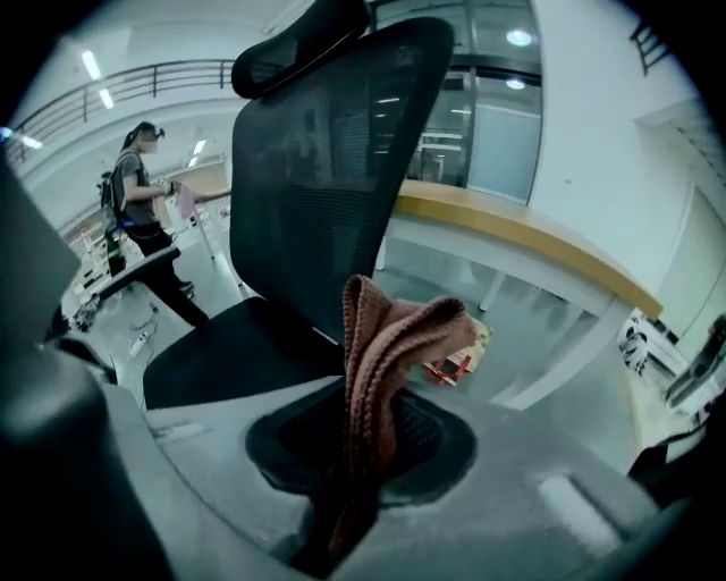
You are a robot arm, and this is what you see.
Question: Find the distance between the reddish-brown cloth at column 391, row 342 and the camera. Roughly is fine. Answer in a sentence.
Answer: From where the picture was taken, the reddish-brown cloth at column 391, row 342 is about 0.08 m away.

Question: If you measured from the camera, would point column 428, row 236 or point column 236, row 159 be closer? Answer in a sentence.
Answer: For point column 428, row 236 versus point column 236, row 159, closer to the camera is point column 428, row 236.

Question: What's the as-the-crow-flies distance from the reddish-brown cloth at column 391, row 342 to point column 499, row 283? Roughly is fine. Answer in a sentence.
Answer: Measured point to point, the reddish-brown cloth at column 391, row 342 and point column 499, row 283 are 1.21 m apart.

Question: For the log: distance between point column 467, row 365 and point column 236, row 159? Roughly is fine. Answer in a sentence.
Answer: Measured in 3D, the distance from point column 467, row 365 to point column 236, row 159 is 1.05 m.

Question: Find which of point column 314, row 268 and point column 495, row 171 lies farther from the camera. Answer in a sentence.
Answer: Out of point column 314, row 268 and point column 495, row 171, the one further from the camera is point column 495, row 171.

